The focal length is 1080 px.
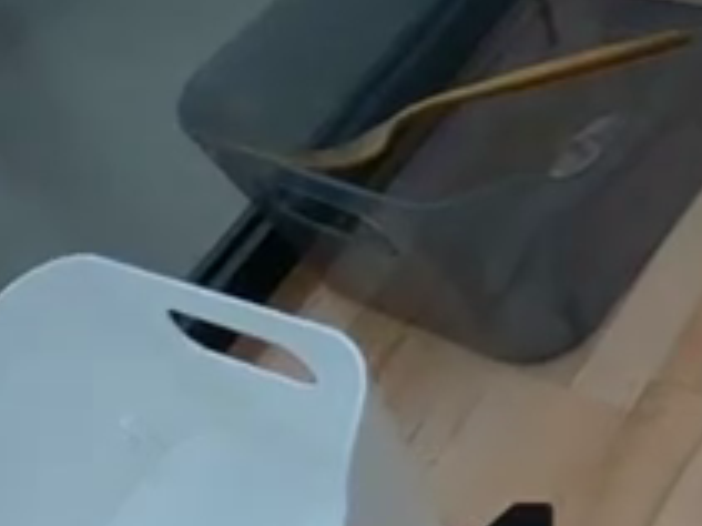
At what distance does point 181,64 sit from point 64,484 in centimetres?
204.3

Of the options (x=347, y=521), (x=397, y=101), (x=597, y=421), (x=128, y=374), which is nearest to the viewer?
(x=347, y=521)

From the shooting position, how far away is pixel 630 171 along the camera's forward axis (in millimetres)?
325

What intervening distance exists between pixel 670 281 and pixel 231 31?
2088 mm

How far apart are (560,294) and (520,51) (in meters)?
0.160

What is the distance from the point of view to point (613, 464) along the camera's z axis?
303 mm

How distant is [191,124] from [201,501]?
4.72 inches

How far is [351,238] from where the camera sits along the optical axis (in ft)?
1.112

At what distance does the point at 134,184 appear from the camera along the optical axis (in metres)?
2.100

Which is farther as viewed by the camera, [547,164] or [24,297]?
[547,164]

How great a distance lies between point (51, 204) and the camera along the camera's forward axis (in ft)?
7.102

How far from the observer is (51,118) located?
7.813ft

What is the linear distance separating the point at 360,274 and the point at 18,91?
2.290 metres

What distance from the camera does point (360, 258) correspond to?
1.135 feet

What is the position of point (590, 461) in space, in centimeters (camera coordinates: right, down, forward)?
(6.9, 5.8, 30.6)

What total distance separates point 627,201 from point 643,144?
1.8 cm

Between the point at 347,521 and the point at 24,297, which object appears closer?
the point at 347,521

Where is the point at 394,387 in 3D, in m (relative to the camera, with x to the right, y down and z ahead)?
(0.015, 0.041, 0.359)

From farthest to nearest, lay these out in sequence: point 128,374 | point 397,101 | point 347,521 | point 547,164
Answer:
point 397,101
point 547,164
point 128,374
point 347,521

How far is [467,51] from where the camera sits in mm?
459

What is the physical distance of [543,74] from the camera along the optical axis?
38.1 centimetres

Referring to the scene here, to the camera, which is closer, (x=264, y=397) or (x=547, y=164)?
(x=264, y=397)

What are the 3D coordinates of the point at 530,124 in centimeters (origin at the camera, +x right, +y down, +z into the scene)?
(6.8, -5.2, 41.1)
